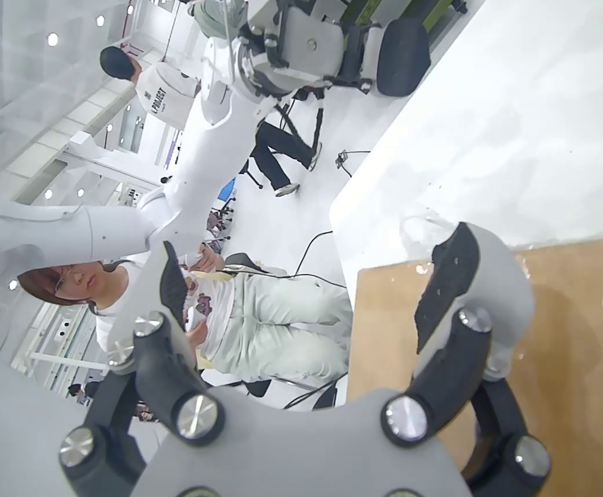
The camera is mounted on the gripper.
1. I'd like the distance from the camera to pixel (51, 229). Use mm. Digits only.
377
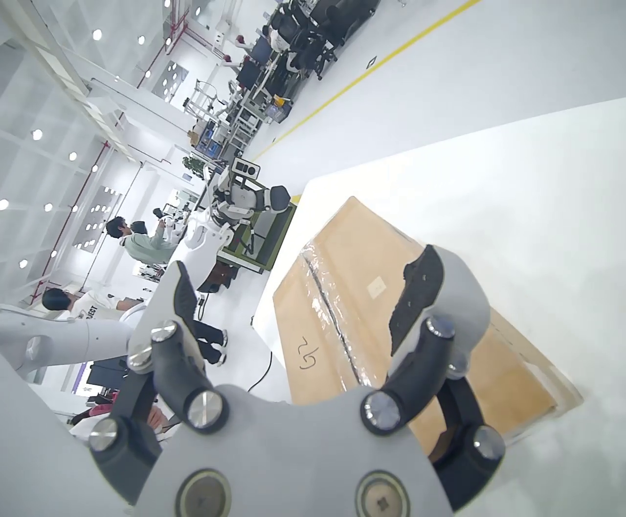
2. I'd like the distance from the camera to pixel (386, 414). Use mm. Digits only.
55
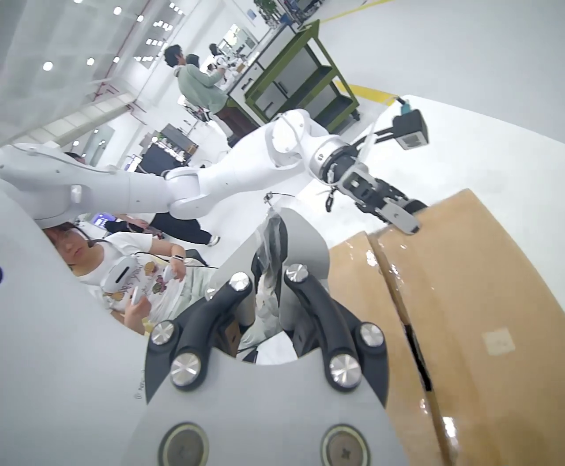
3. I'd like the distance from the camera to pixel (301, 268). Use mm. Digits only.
85
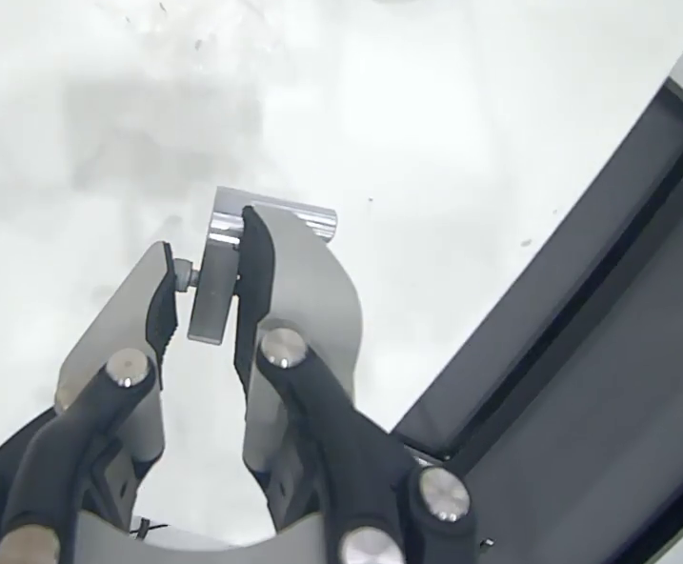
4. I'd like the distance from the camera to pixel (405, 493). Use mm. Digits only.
76
